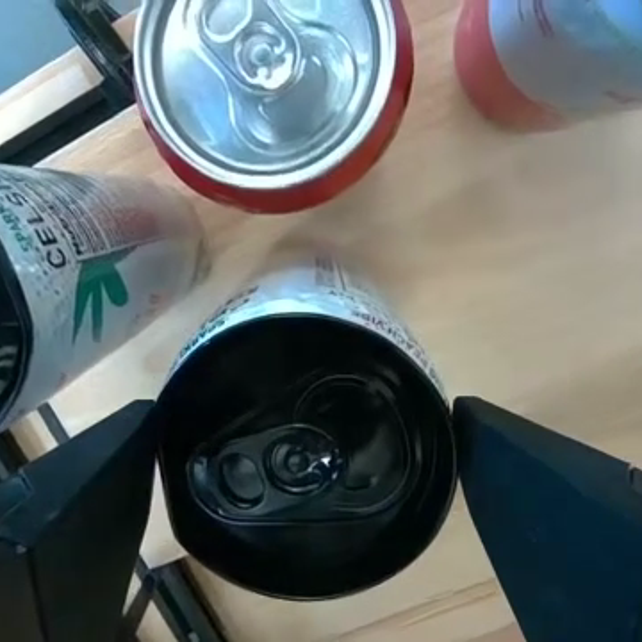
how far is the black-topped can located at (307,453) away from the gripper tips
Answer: roughly 0.6 cm
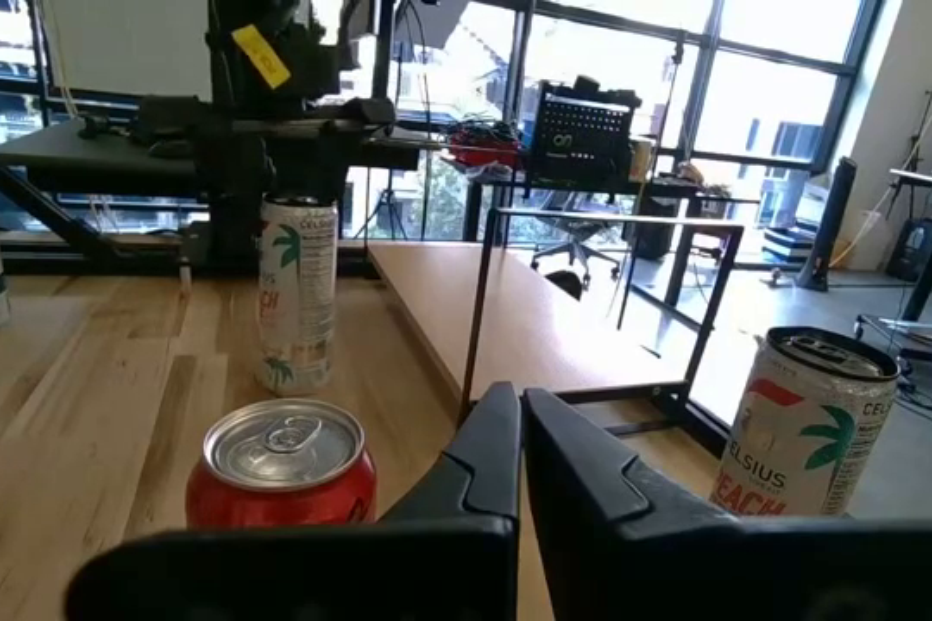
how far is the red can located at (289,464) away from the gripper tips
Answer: roughly 11.0 cm
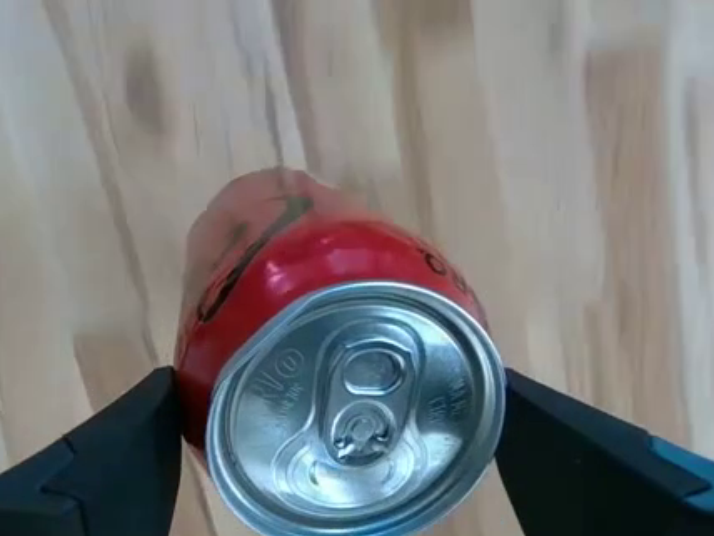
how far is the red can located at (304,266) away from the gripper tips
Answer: roughly 3.4 cm
